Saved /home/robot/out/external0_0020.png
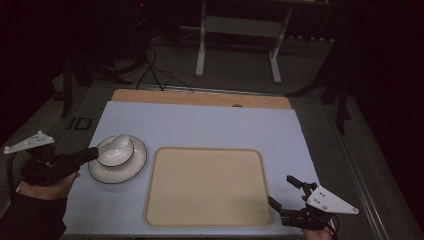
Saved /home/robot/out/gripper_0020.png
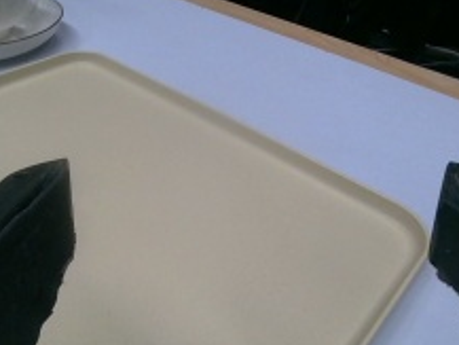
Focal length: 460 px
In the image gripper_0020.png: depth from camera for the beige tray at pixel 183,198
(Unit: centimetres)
31.9 centimetres.

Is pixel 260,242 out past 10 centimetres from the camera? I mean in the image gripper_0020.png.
Yes.

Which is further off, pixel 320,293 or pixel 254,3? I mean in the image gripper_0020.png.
Pixel 254,3.

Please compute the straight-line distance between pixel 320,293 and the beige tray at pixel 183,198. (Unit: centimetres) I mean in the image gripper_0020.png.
11.2 centimetres.

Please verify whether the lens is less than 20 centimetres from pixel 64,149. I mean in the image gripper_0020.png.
No.

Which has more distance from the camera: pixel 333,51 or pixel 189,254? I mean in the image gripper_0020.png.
Pixel 333,51.

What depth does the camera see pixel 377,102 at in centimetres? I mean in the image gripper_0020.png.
45.4 centimetres.

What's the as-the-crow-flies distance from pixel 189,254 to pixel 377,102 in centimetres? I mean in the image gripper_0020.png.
27.0 centimetres.

